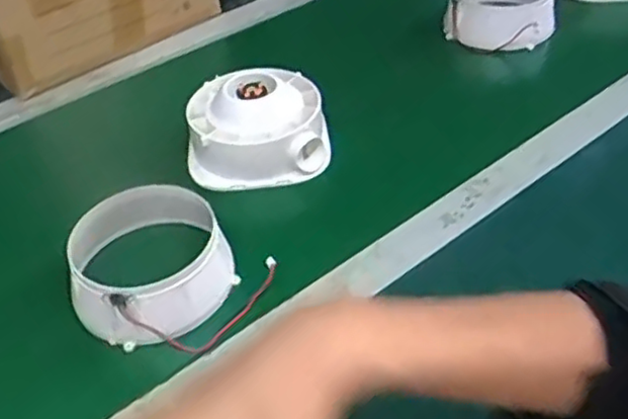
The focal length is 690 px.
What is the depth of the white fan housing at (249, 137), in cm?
67.7
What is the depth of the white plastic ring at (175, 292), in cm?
53.6
